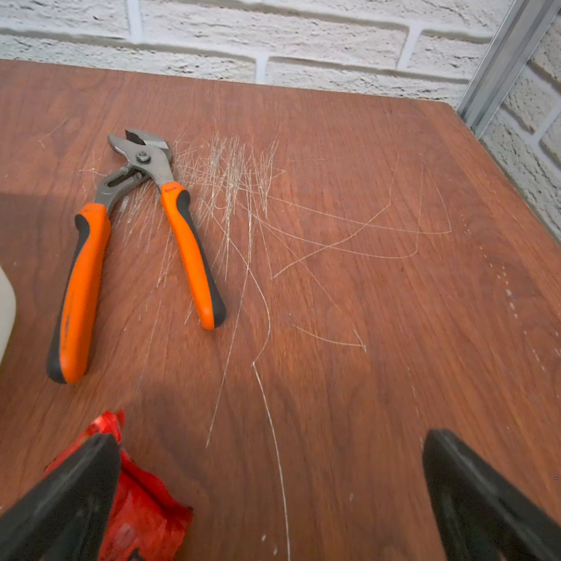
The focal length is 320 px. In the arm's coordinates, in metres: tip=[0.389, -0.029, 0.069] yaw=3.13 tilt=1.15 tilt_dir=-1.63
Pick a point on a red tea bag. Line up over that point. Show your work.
Red tea bag: at (146, 508)
Spot straight below the gripper: (259, 484)
Error right in the image ~ -0.043 m
Error up in the image ~ -0.010 m
Image right, in the arm's axes = (cos(yaw), sin(yaw)) = (cos(3.13), sin(3.13)) = (-1.000, 0.012)
Image up, in the arm's axes = (-sin(yaw), cos(yaw)) = (-0.012, -1.000)
Move = error right * image right + error up * image up = -0.043 * (-1.000, 0.012) + (-0.010) * (-0.012, -1.000) = (0.043, 0.009) m
Target = tip + move = (0.389, -0.029) + (0.043, 0.009) = (0.432, -0.020) m
Length of the move = sqrt(0.043**2 + 0.009**2) = 0.044 m
Lined up to begin with (within 0.02 m)? 0.044 >= 0.02, so no
